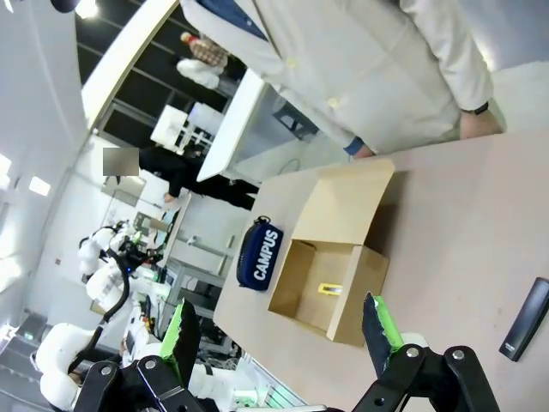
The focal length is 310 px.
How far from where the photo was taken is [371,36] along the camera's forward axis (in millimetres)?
473

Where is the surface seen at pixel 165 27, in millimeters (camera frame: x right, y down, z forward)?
(-2219, -3780, 5308)

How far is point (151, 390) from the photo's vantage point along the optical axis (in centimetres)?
8.3

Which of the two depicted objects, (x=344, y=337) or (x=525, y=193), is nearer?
(x=525, y=193)

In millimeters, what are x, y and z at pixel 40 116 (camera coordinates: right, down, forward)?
(-2447, -1017, 2518)

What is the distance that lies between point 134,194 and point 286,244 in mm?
5282

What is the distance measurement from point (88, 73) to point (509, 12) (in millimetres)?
6213

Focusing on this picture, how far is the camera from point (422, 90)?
53.6 centimetres

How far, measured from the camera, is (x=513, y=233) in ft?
1.264

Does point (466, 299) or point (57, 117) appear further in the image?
point (57, 117)

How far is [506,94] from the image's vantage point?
1.192 m

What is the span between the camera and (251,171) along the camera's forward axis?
380.7 cm

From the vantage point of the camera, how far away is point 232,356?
2.523 metres

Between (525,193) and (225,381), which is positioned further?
(225,381)

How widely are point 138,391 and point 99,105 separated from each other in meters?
6.145

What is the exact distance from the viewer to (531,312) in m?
0.287

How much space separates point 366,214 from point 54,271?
580.0 centimetres

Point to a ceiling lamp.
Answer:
[87,8]
